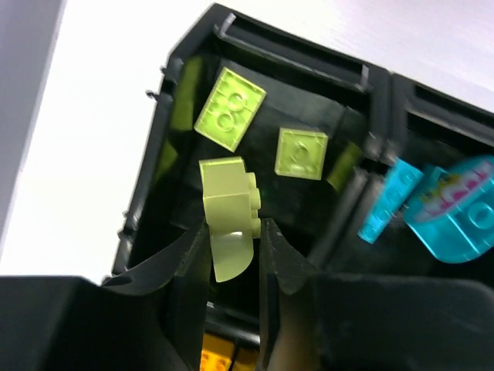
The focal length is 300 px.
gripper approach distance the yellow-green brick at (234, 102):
0.098 m
